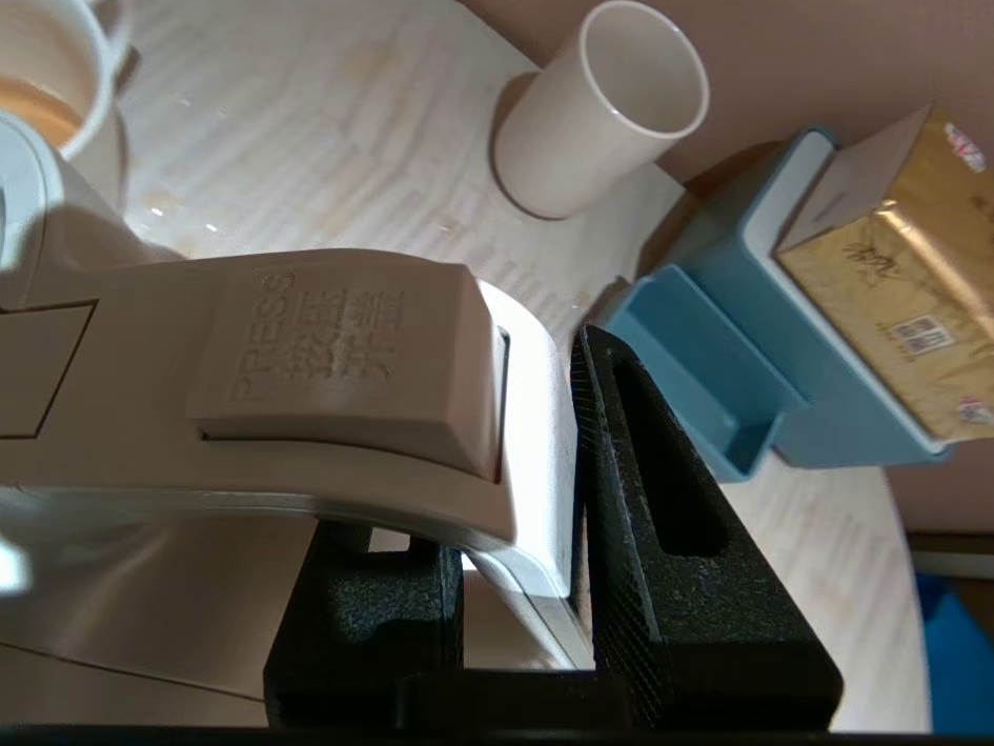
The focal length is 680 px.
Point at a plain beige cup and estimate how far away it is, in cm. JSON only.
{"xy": [601, 105], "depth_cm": 29.9}
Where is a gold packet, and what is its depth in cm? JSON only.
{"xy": [938, 273], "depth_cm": 28.9}
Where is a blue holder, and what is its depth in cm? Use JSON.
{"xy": [727, 379], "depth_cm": 38.8}
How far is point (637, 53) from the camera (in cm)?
33.7
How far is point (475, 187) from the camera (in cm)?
38.0
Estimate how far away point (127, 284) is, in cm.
7.6
